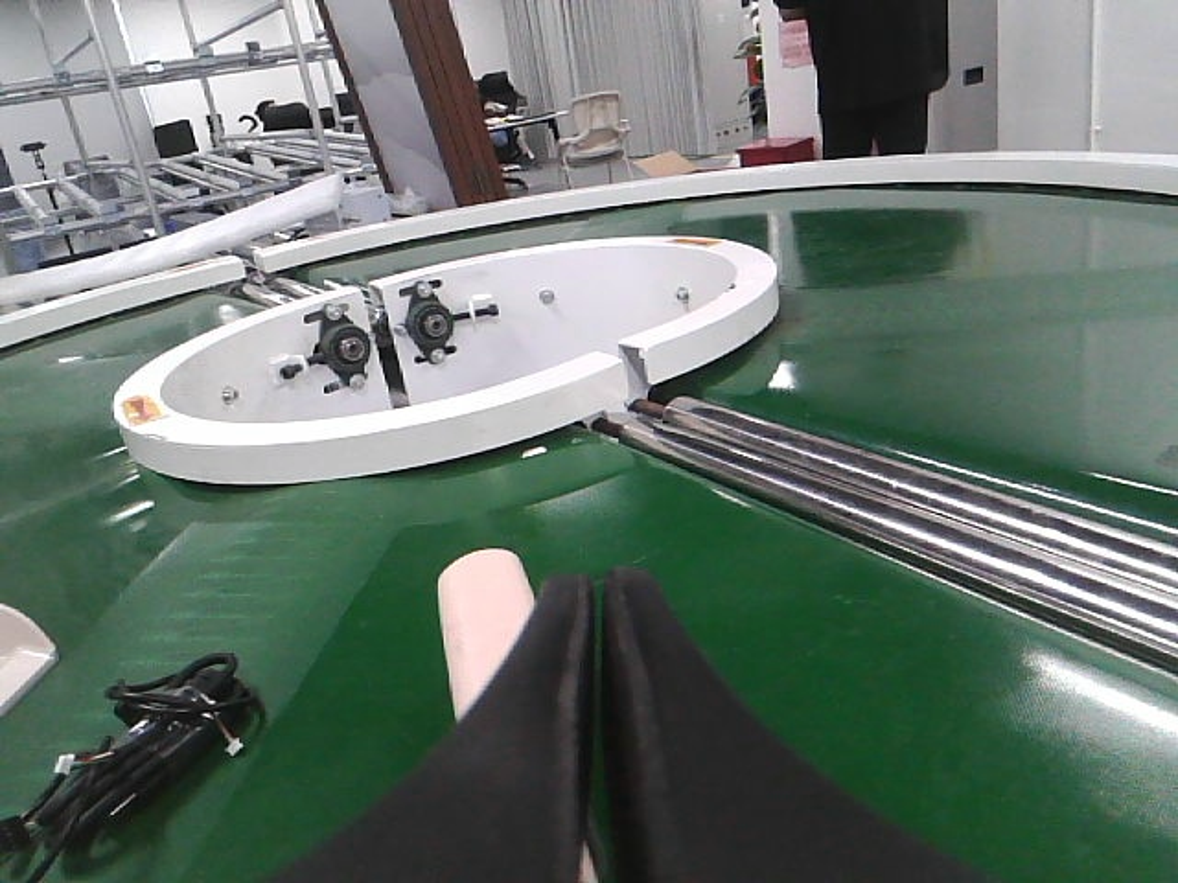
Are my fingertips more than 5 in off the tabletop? Yes.
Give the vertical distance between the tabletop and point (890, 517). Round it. 0 in.
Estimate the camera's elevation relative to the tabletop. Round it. 10 in.
